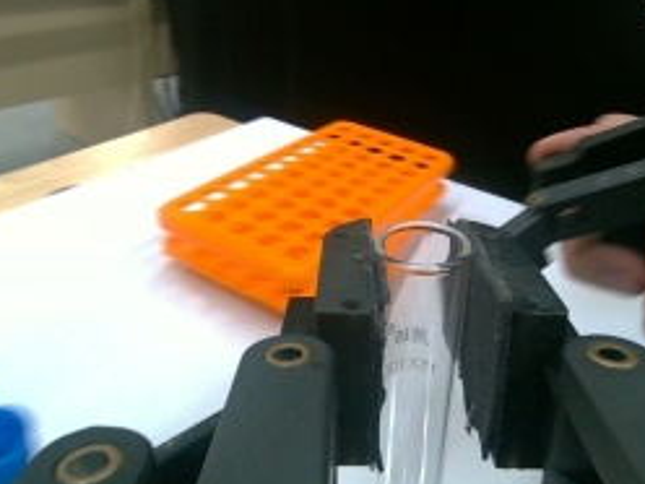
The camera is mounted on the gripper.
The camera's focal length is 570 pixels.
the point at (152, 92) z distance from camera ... 1.8 m
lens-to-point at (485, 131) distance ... 1.1 m
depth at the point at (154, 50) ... 1.8 m
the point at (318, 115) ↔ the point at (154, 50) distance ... 0.7 m
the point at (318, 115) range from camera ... 1.4 m
